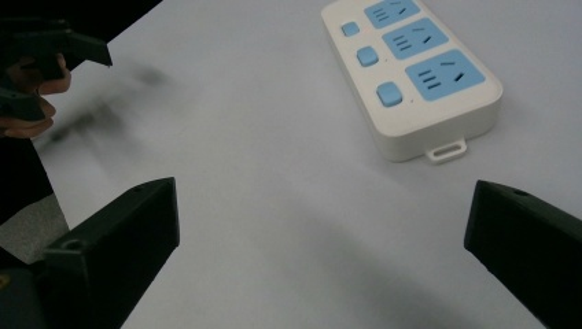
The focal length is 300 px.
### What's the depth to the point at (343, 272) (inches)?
6.5 inches

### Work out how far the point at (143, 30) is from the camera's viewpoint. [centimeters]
47.5 centimeters

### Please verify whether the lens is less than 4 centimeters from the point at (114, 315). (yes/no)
no

